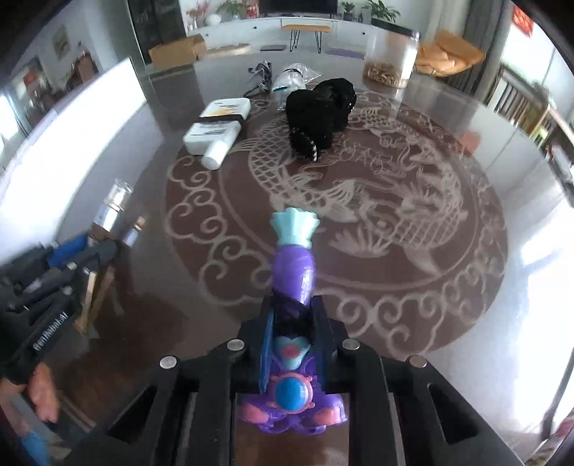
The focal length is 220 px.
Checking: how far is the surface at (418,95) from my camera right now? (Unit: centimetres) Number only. 26.0
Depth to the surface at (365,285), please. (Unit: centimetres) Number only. 13.1
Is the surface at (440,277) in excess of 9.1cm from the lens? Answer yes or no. Yes
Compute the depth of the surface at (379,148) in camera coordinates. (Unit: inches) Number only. 7.3
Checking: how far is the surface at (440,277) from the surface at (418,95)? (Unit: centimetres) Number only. 32.3
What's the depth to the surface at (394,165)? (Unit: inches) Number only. 6.9
